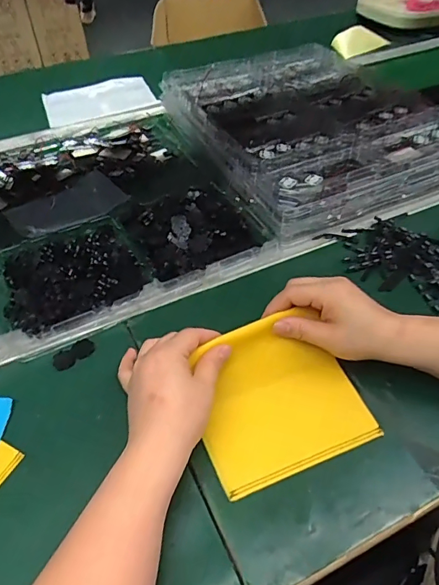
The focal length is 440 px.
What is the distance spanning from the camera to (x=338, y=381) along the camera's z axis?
0.439 m

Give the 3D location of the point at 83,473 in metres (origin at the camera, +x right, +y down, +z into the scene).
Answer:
(-0.121, 0.161, 0.392)

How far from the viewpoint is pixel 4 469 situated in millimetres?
388

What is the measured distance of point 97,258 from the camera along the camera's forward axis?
522mm

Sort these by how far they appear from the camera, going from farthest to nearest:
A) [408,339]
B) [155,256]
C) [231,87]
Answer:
[231,87] → [155,256] → [408,339]

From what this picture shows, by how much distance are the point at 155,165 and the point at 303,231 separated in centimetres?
28.3

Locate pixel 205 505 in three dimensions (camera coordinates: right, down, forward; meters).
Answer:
(-0.011, 0.175, 0.365)

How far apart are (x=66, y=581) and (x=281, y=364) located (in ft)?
0.818

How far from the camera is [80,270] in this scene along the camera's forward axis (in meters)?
0.511

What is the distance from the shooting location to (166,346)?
373mm

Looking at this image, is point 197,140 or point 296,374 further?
point 197,140

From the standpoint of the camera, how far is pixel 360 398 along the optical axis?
1.420 ft

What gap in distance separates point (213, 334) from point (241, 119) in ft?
1.385

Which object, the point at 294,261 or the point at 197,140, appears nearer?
the point at 294,261

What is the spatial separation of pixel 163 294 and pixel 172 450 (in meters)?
0.222

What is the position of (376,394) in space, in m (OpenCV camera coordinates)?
(0.153, 0.099, 0.434)

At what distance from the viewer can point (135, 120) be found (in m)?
0.809

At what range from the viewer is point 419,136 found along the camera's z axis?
651 mm

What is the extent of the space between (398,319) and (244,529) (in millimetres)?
228

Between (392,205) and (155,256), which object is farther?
(392,205)

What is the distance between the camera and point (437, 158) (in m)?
0.595

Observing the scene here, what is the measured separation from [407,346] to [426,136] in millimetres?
393

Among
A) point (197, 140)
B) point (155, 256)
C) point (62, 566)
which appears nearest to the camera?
point (62, 566)
